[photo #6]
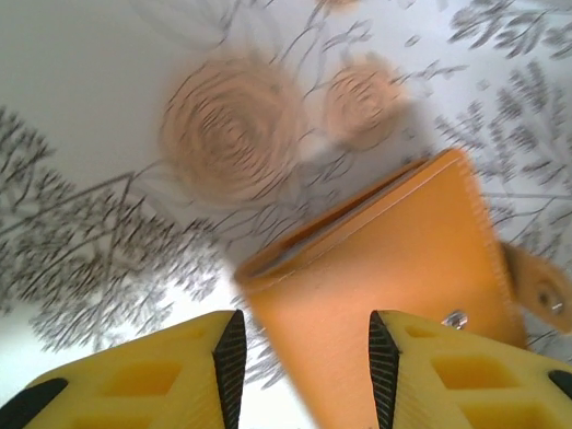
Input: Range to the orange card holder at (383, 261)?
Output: About 12.0 cm.
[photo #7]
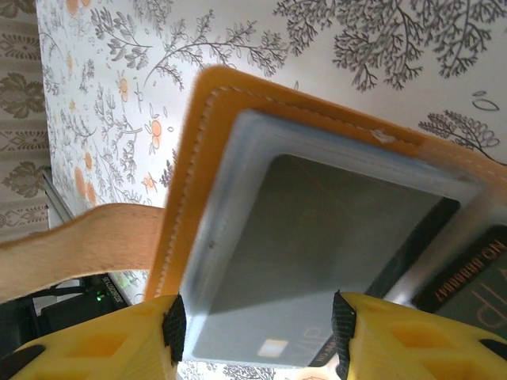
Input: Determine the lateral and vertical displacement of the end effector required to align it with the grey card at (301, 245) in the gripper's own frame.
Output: You'd go 1.1 cm to the right and 2.3 cm up.
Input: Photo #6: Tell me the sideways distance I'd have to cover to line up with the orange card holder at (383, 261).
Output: 2.2 cm to the right, roughly.
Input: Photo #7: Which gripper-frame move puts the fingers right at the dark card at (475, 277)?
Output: Move 5.8 cm to the right, 1.6 cm up and 0.6 cm back.
